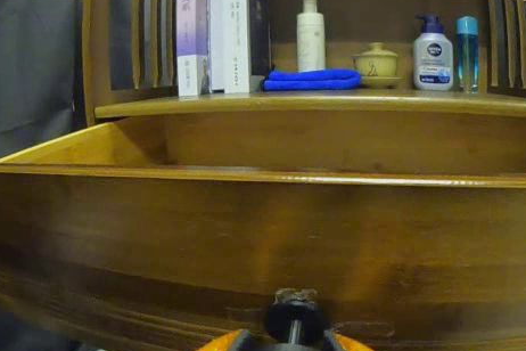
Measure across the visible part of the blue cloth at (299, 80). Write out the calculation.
Real size: about 13.1 cm
Edges: (264, 80), (360, 80)
Size in pixels = 360 - 264 = 96 px
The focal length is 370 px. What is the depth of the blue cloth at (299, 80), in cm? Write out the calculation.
Distance = focal length * real size / size in pixels = 370 * 13.1 / 96 = 50.5 cm
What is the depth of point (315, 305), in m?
0.143
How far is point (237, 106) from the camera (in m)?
0.328
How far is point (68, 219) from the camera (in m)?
0.157
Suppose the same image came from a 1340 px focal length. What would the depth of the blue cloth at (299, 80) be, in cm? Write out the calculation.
Distance = focal length * real size / size in pixels = 1340 * 13.1 / 96 = 182.9 cm
